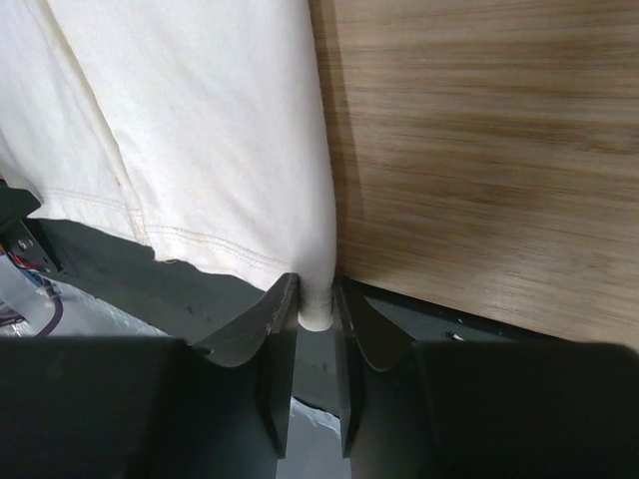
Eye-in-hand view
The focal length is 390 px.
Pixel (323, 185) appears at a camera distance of 0.124 m.
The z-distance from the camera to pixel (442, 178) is 0.104 m.
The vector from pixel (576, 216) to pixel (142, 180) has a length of 0.166 m.
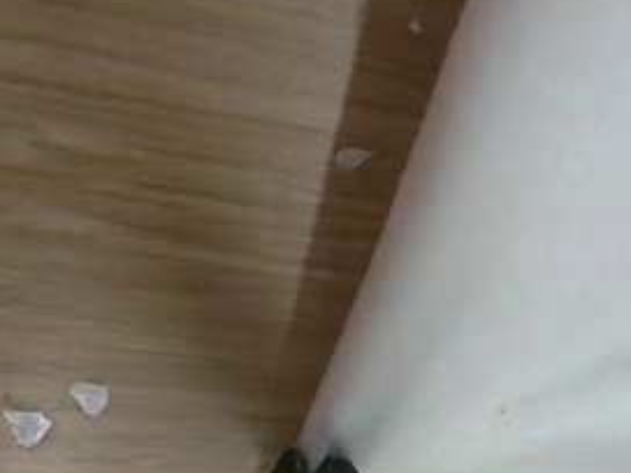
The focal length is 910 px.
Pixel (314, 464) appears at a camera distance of 0.141 m.
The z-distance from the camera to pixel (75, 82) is 0.105 m.
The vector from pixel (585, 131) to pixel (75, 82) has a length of 0.063 m.
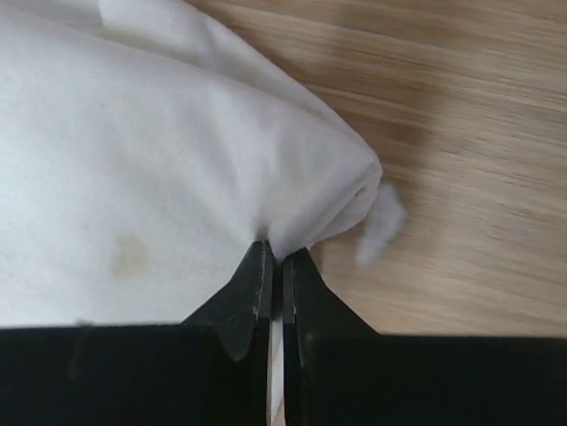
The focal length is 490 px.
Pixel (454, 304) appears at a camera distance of 0.161 m.
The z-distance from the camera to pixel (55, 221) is 0.164 m.
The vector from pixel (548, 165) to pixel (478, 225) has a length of 0.026 m.
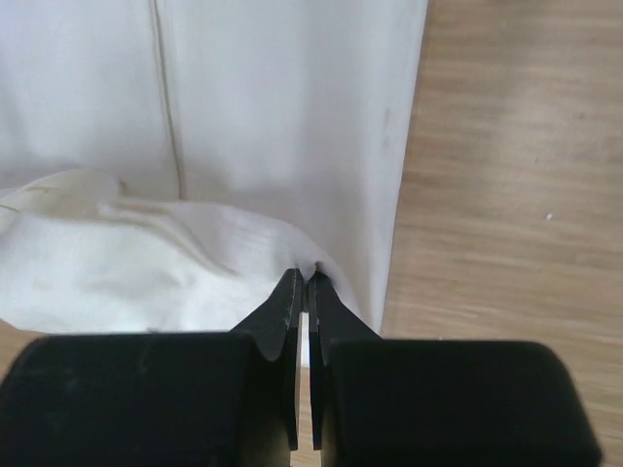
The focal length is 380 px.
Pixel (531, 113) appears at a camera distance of 0.145 m.
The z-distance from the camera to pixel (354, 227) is 0.178 m.
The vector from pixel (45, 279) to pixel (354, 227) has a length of 0.182 m.
